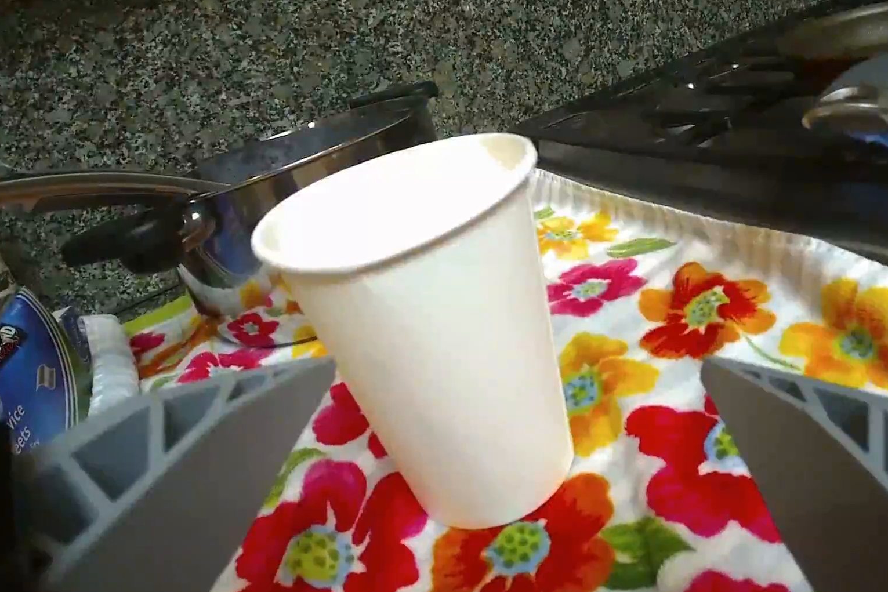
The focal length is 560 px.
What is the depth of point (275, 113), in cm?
53.8
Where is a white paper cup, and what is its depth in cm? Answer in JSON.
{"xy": [429, 319], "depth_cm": 13.3}
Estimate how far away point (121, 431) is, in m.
0.075
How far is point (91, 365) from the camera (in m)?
0.316
